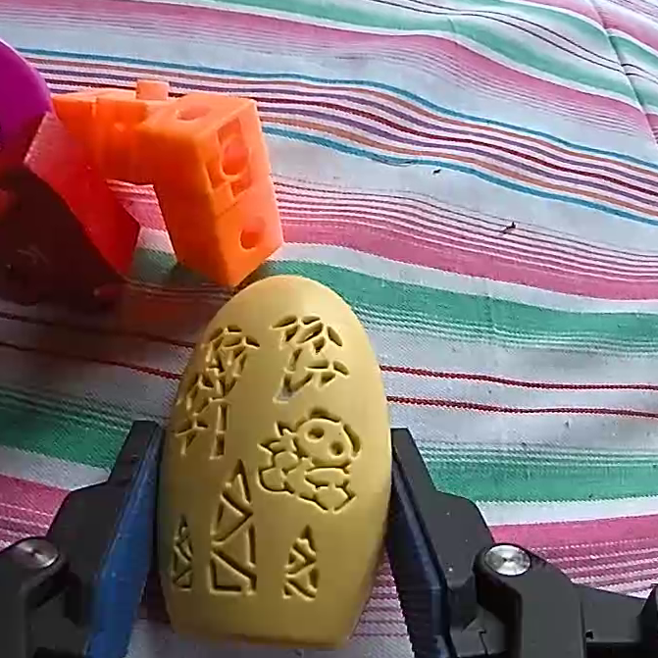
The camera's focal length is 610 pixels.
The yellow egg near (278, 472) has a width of 40 mm.
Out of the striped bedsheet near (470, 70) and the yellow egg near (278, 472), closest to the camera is the yellow egg.
